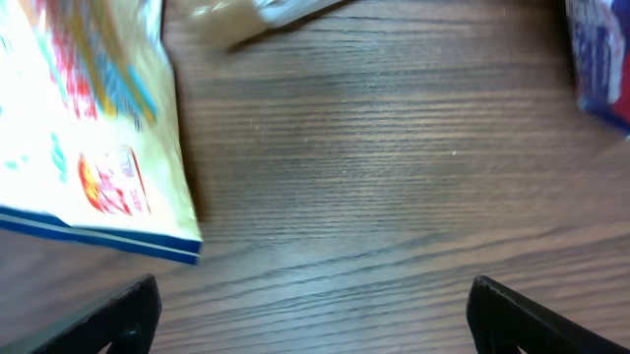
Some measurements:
What's the range from the camera to the spot at pixel 432,115? Use millimetres. -> 170
Say which is nearer to the lens: the spot at pixel 421,22 or the spot at pixel 535,254. -> spot at pixel 421,22
Could you tell me how far apart the spot at pixel 505,121 and the spot at pixel 421,22 really are? Use millimetres. -> 70
How do the spot at pixel 493,336 and the spot at pixel 368,286 compare, which is closer to the camera? -> spot at pixel 493,336
Tell me the distance from the viewpoint to the spot at pixel 532,46. Use millimetres. -> 162
Need depth of the spot at pixel 505,121 from the camera. Use millimetres. -> 172
